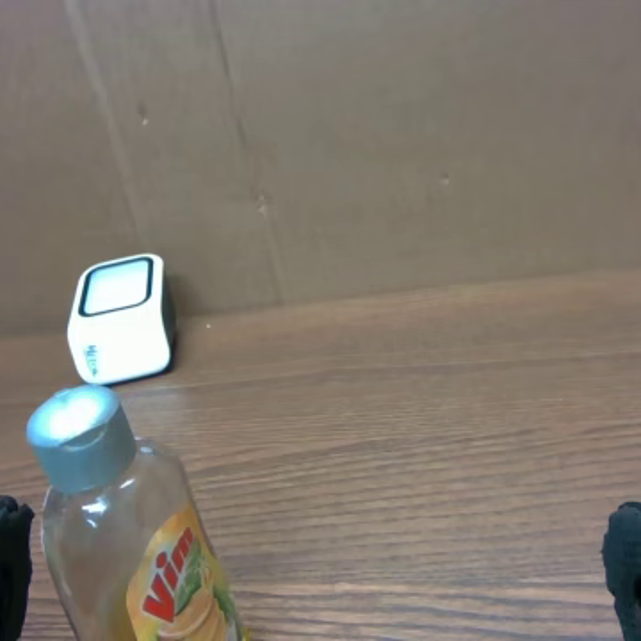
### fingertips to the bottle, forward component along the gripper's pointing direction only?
The bottle is 0.07 metres ahead.

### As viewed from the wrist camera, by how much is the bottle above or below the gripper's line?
Should be 0.09 metres down.

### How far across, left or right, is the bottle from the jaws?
Roughly 0.07 metres left.

